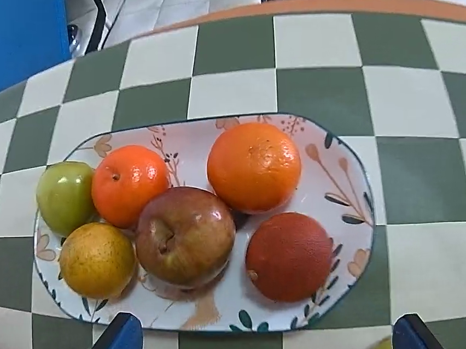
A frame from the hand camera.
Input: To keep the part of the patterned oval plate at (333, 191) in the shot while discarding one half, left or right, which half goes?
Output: left
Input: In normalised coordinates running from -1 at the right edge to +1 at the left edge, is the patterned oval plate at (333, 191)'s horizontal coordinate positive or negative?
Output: negative
